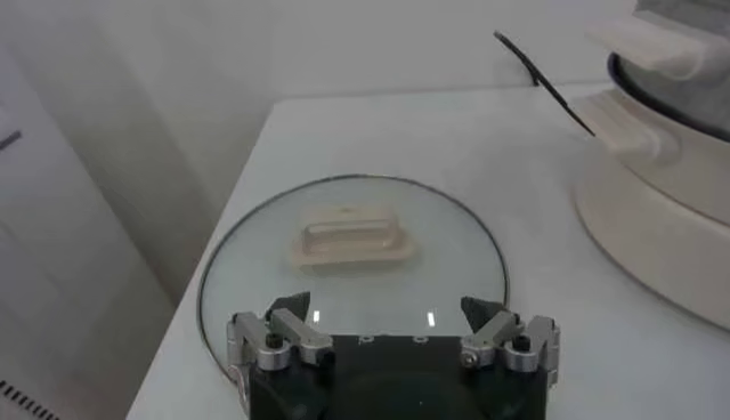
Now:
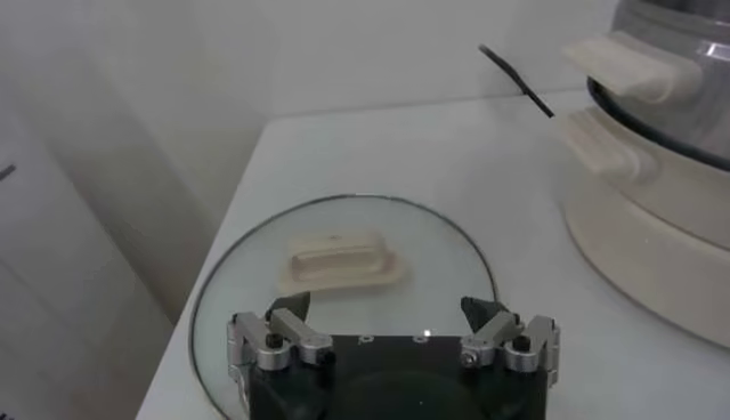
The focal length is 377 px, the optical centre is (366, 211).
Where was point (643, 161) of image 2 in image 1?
[664, 141]
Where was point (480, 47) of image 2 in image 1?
[495, 33]
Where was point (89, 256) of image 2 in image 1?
[93, 230]
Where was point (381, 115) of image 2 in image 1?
[391, 100]
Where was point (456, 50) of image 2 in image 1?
[470, 37]
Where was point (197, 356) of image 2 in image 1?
[206, 324]
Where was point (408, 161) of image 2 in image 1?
[419, 145]
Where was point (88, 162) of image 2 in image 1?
[94, 137]
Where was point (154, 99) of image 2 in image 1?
[163, 75]
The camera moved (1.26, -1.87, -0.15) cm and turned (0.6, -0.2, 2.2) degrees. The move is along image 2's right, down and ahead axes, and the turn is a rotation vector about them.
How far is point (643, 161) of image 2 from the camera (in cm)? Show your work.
Same point in image 1: (664, 141)
Lens distortion: small
With the camera's turn undone = (664, 141) rotated by (-0.6, 0.2, -2.2) degrees = (663, 133)
Disparity in y = 133 - 161 = -28 px
Pixels from centre = 133 - 211 = -78 px
Depth = (focal length × move down - pixels from centre × move ahead) / disparity = (377 × (-1.87) - (-78) × (-0.15)) / (-28) = (-704.99 - 11.7) / (-28) = -716.69 / (-28) = 25.6 cm
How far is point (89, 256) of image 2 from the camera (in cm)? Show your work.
Same point in image 1: (93, 230)
Lens distortion: small
With the camera's turn undone = (93, 230) rotated by (-0.6, 0.2, -2.2) degrees = (96, 244)
Disparity in y = 244 - 256 = -12 px
Pixels from centre = 244 - 211 = 33 px
Depth = (focal length × move down - pixels from centre × move ahead) / disparity = (377 × (-1.87) - 33 × (-0.15)) / (-12) = (-704.99 - (-4.95)) / (-12) = -700.04 / (-12) = 58.3 cm
